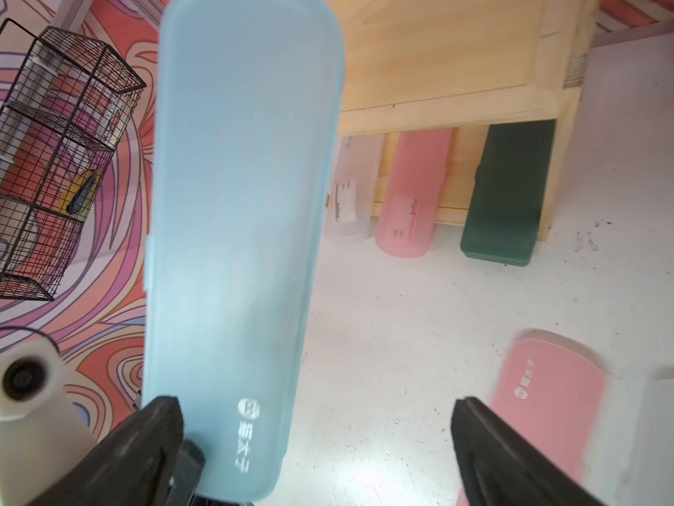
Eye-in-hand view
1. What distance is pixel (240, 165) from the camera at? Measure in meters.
0.119 m
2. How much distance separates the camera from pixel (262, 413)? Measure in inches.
5.4 in
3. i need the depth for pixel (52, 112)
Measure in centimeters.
45.3 cm
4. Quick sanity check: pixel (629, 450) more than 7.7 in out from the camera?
yes
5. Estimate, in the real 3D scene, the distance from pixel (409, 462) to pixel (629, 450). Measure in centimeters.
20.2 cm
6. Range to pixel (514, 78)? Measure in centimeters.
19.5 cm
